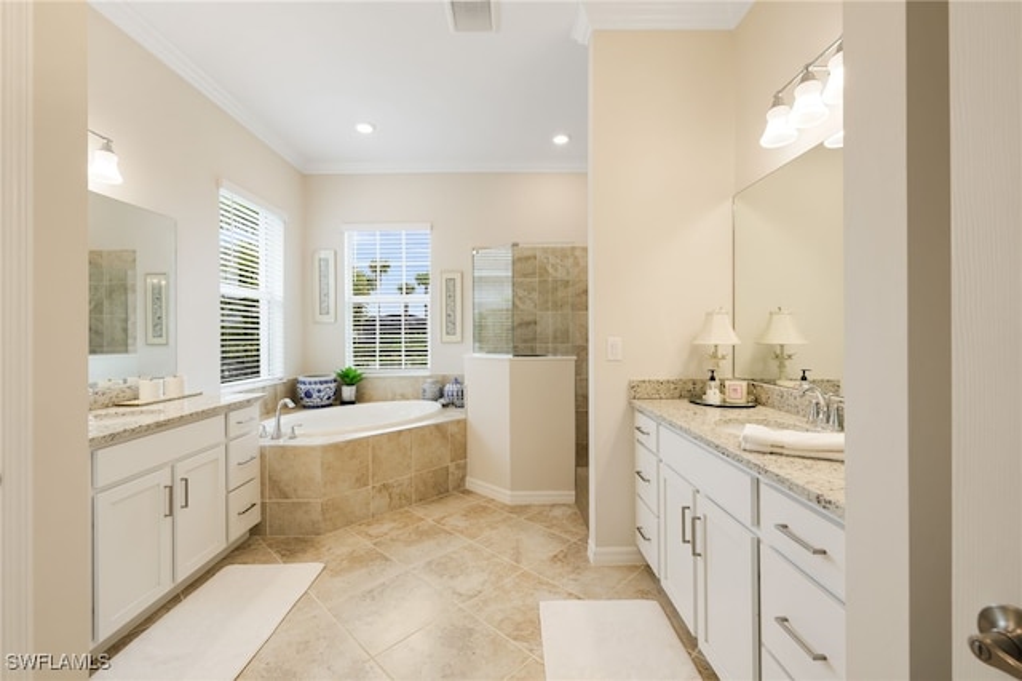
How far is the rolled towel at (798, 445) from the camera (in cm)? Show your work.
Edges: (739, 437), (844, 447)
True size: about 30.8 cm
Size in pixels = sqrt((844 - 739)^2 + (447 - 437)^2) = 105 px
Focal length: about 410 px
Distance from the camera = focal length * true size / size in pixels = 410 * 30.8 / 105 = 120.3 cm
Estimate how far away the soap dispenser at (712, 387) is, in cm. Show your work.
Edges: (714, 369), (711, 405)
True size: about 18.4 cm
Size in pixels = sqrt((714 - 711)^2 + (405 - 369)^2) = 36 px
Distance from the camera = focal length * true size / size in pixels = 410 * 18.4 / 36 = 209.6 cm
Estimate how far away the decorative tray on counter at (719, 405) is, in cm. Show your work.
Edges: (689, 402), (756, 406)
True size: about 33.7 cm
Size in pixels = sqrt((756 - 689)^2 + (406 - 402)^2) = 67 px
Distance from the camera = focal length * true size / size in pixels = 410 * 33.7 / 67 = 206.2 cm
